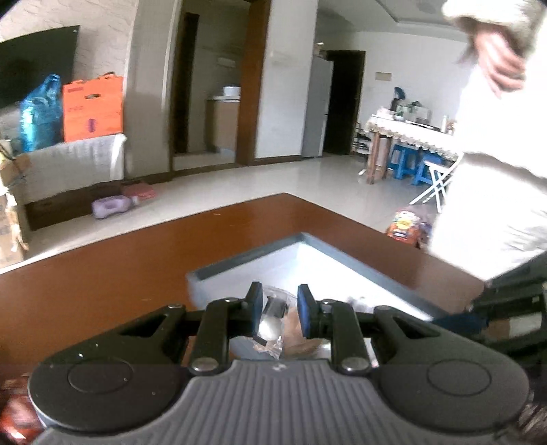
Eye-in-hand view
Report the point-to-point distance between the point at [250, 34] and the grey box @ [239, 264]. Going straight from the point at [250, 34] to the grey box @ [239, 264] covers 3.25 meters.
Does the camera see the point at [341, 138] at a greater distance than the grey box @ [239, 264]? Write 1 for yes and 0 for no. 1
Distance from camera to the point at [235, 159]: does it exceed 2 meters? Write 1 for yes and 0 for no. 1
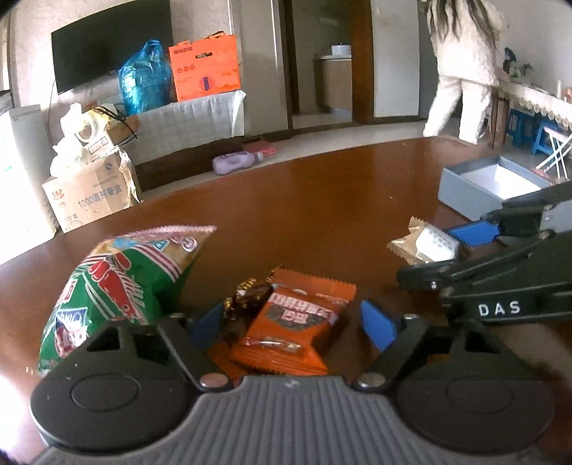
Report the point-to-point distance between the orange snack packet @ [297, 326] and the green chip bag @ [118, 283]. Going straight from the orange snack packet @ [297, 326] to the green chip bag @ [118, 283] covers 0.11 meters.
Does the camera see the orange snack packet @ [297, 326] at a greater distance than the point at [422, 189]? Write 1 for yes and 0 for no. 0
Distance from camera to the green chip bag @ [118, 283]: does it exceed 0.3 meters? Write 1 for yes and 0 for no. 0
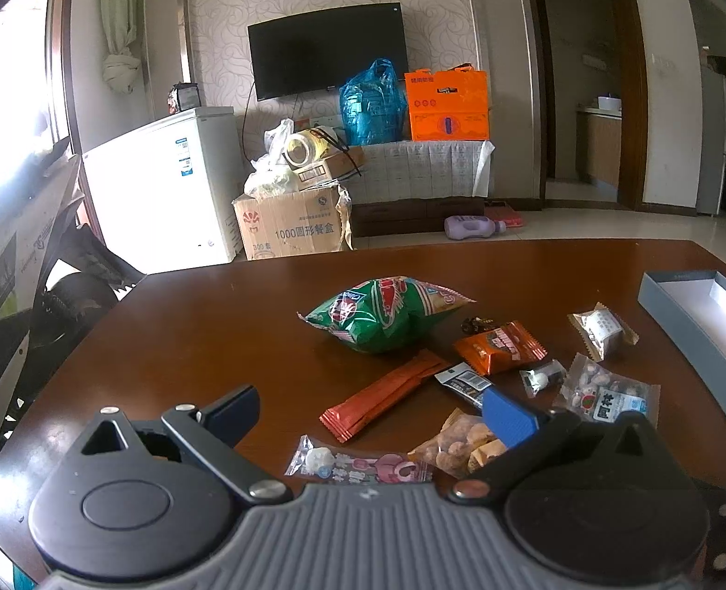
Report the point-to-point distance between the brown table @ [199, 321] and the gold wrapped cake @ [600, 330]. Going straight from the brown table @ [199, 321] to the gold wrapped cake @ [600, 330] covers 0.48 meters.
Does the camera see the white fridge @ [171, 191] at a greater distance than the orange pouch @ [501, 346]? Write 1 for yes and 0 for no. 1
Distance from camera to the brown table @ [199, 321]: does it exceed 1 meter? Write 1 for yes and 0 for no. 0
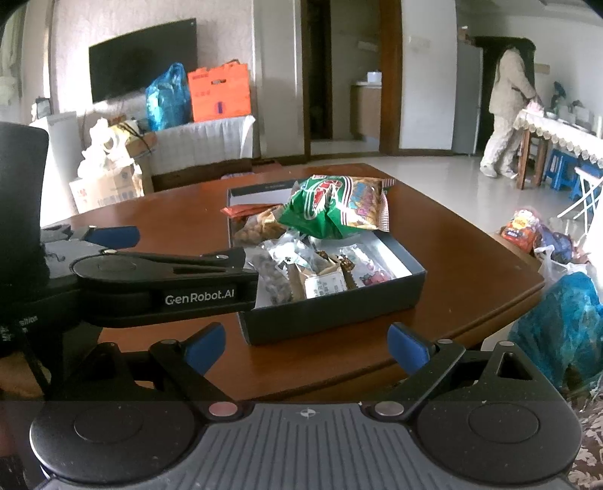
Report the point-to-point distance between the grey shallow box @ [332, 313] and the big green chip bag @ [332, 209]. Going straight from the grey shallow box @ [332, 313] to the big green chip bag @ [332, 209] covers 0.13 meters.
Does the camera see the grey shallow box @ [332, 313] at a greater distance than the point at [444, 142]? Write 1 for yes and 0 for no. 0
Distance from camera to the big green chip bag @ [332, 209]: does it exceed 0.2 meters? Write 1 for yes and 0 for no. 1
